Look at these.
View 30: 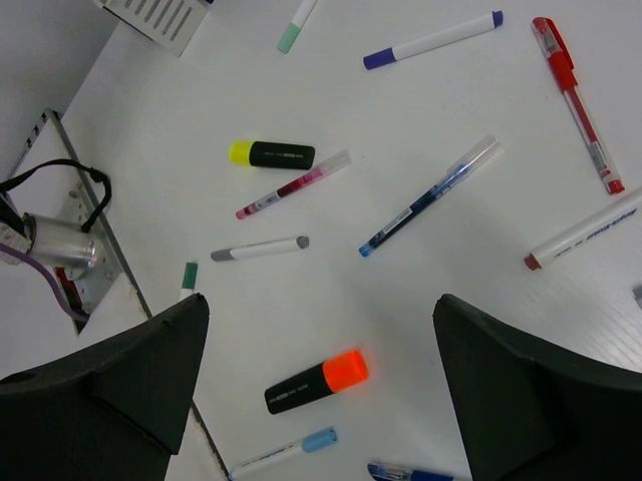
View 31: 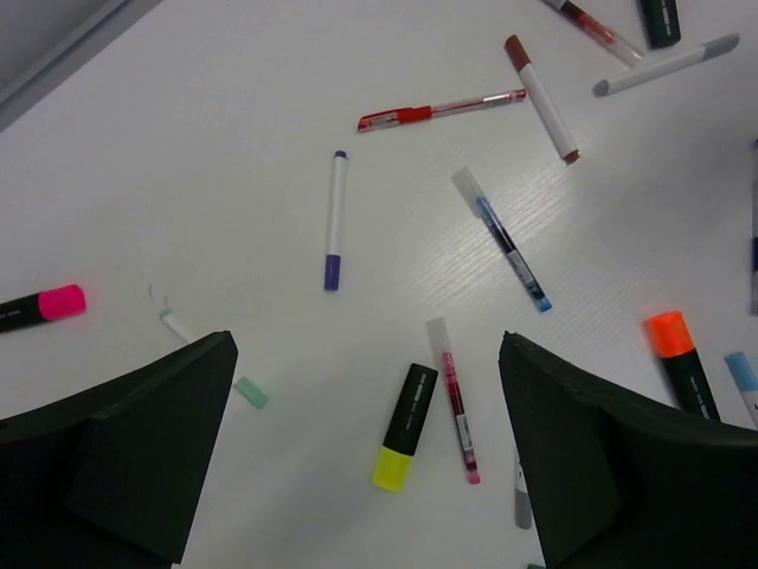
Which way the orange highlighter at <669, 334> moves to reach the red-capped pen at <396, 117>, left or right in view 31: left.
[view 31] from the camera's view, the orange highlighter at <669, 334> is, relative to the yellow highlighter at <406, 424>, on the right.
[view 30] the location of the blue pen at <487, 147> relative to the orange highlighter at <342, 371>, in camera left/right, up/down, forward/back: 113 mm right, 180 mm up and 16 mm back
